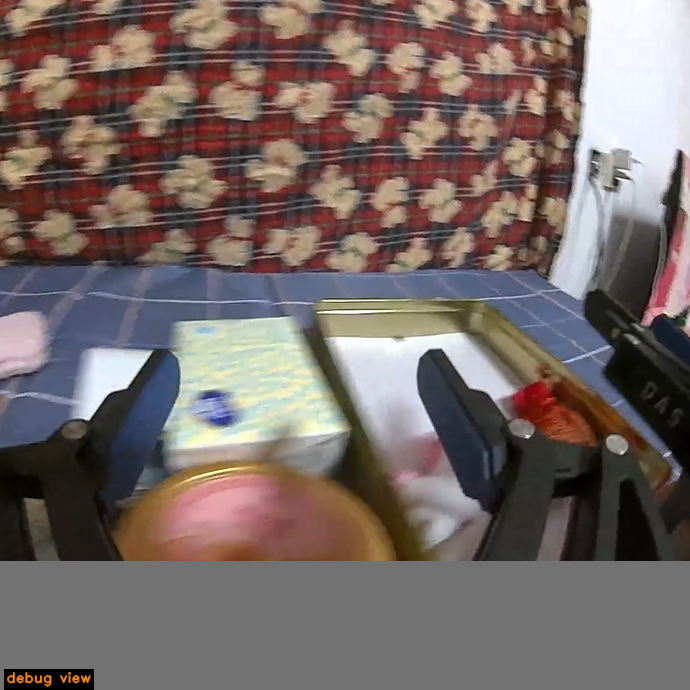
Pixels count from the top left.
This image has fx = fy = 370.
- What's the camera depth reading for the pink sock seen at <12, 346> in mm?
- 199 mm, roughly.
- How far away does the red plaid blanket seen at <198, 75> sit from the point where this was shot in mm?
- Roughly 363 mm.
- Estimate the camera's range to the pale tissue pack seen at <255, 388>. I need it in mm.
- The pale tissue pack seen at <255, 388> sits about 202 mm away.
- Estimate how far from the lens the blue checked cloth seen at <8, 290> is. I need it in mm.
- About 311 mm.
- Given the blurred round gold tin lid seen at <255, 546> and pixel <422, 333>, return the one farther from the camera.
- It would be pixel <422, 333>.
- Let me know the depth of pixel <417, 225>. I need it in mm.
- The depth is 588 mm.
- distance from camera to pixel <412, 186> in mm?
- Its depth is about 558 mm.
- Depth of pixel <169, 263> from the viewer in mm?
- About 462 mm from the camera.
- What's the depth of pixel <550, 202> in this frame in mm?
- I'd estimate 647 mm.
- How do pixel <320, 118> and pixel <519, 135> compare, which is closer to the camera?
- Pixel <320, 118> is in front.
